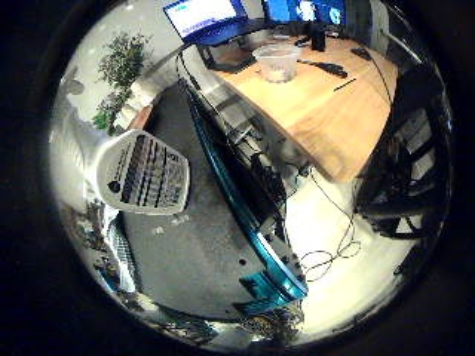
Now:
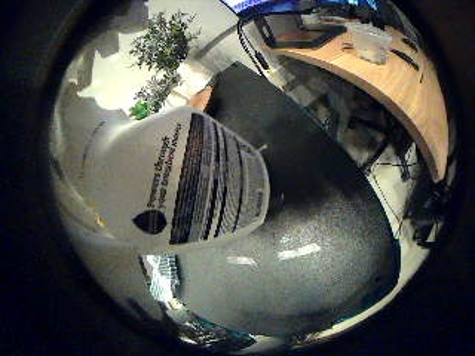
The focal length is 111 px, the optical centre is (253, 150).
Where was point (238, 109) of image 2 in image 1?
[165, 126]
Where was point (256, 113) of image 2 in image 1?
[173, 131]
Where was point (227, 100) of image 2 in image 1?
[162, 117]
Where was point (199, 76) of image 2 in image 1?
[147, 93]
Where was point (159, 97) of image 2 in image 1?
[115, 108]
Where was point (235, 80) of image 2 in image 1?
[170, 102]
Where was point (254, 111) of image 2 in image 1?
[172, 130]
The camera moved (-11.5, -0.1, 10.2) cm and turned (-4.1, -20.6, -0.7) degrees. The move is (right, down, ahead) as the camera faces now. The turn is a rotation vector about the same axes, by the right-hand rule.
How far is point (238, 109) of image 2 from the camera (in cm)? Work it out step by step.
Same point in image 1: (165, 126)
Lens distortion: too large to triangulate
Depth by eye ≈ 24.7 cm
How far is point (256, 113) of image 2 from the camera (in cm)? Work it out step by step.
Same point in image 1: (173, 131)
Lens distortion: too large to triangulate
Depth by eye ≈ 20.7 cm
